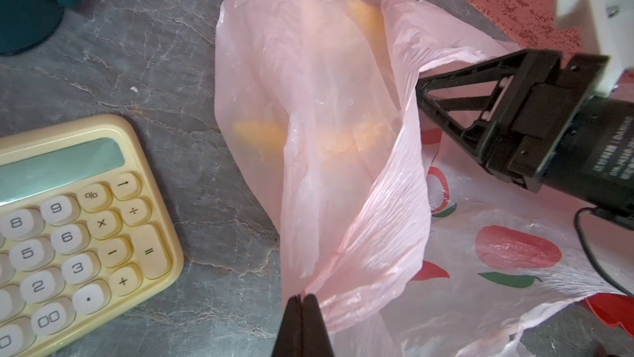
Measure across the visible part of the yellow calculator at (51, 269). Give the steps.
Real size ≈ 12.7 cm
Endpoints: (20, 134), (69, 342)
Size in pixels = sqrt((69 - 20)^2 + (342 - 134)^2) = 214 px
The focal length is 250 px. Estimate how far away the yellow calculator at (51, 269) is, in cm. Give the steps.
Distance from the camera = focal length * real size / size in pixels = 250 * 12.7 / 214 = 14.8 cm
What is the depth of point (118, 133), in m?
0.184
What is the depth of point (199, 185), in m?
0.219
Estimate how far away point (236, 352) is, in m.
0.195
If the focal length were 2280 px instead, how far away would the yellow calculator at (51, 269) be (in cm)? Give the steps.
Distance from the camera = focal length * real size / size in pixels = 2280 * 12.7 / 214 = 135.3 cm
